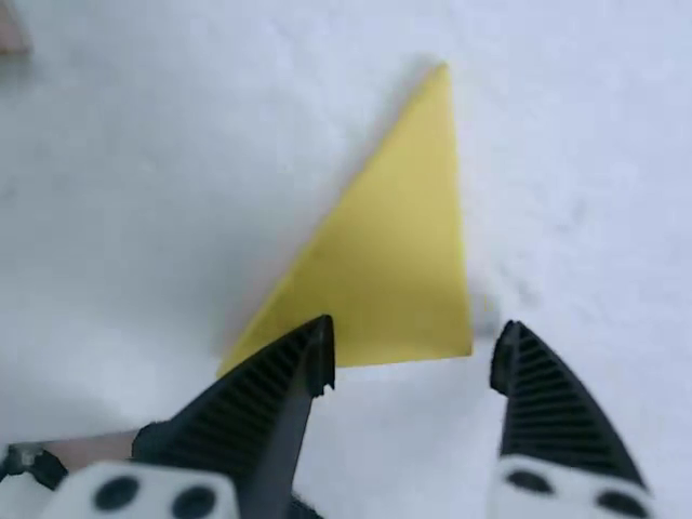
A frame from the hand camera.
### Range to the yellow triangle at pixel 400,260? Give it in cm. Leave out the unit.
11.8

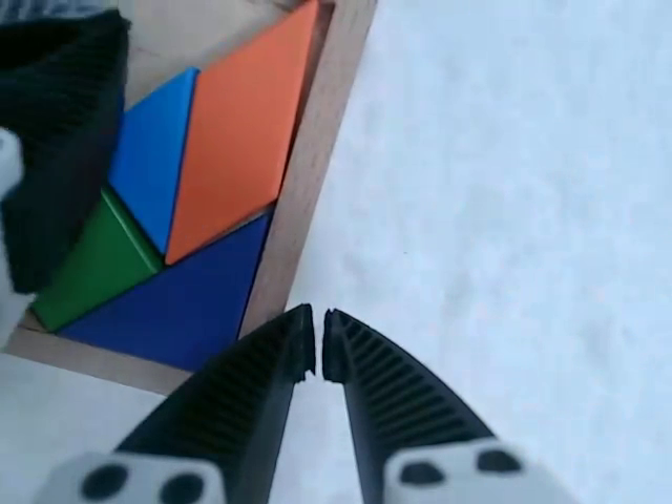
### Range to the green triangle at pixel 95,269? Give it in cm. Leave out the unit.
12.4

